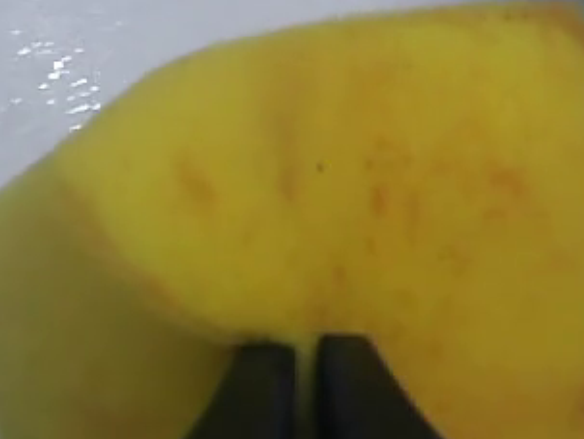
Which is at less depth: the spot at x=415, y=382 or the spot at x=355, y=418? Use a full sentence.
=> Between the spot at x=415, y=382 and the spot at x=355, y=418, the one more in the foreground is the spot at x=355, y=418.
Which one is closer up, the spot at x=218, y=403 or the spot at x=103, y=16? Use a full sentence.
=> Out of the spot at x=218, y=403 and the spot at x=103, y=16, closest to the camera is the spot at x=218, y=403.
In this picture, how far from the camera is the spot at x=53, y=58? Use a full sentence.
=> In this image, the depth of the spot at x=53, y=58 is roughly 0.240 meters.
